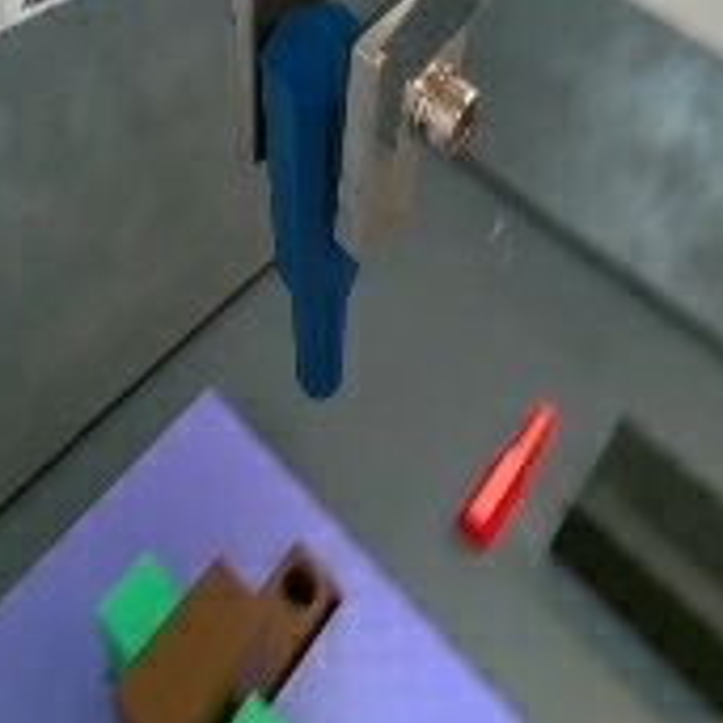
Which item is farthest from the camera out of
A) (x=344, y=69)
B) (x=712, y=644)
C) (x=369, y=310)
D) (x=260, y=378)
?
(x=369, y=310)

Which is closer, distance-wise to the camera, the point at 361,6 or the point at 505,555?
the point at 505,555

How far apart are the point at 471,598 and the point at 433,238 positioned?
0.26 metres

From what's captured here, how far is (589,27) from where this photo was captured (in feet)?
2.08

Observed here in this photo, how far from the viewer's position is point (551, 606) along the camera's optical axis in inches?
17.77

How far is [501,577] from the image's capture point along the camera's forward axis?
1.497 feet

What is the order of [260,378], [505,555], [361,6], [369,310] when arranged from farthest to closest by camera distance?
[361,6] > [369,310] > [260,378] > [505,555]

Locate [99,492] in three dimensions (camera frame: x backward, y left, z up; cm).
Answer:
(-43.7, 17.8, -6.7)

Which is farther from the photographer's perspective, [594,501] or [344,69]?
[594,501]

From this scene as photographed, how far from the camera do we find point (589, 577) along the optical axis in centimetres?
45.6

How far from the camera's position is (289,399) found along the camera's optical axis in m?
0.50

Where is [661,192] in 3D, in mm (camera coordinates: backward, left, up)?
(-610, -263, 113)

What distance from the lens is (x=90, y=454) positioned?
0.45m

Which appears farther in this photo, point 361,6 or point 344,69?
point 361,6

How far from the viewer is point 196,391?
0.49 m

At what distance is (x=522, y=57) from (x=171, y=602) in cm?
53.0

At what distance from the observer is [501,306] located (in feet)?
1.91

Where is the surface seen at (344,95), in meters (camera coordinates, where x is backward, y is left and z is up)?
(-0.122, 0.003, 0.037)

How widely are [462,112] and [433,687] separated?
0.964 feet

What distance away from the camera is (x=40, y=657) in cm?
32.7

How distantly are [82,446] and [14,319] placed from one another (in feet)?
0.27

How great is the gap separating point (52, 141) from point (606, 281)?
47.4 cm

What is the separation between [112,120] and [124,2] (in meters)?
0.07
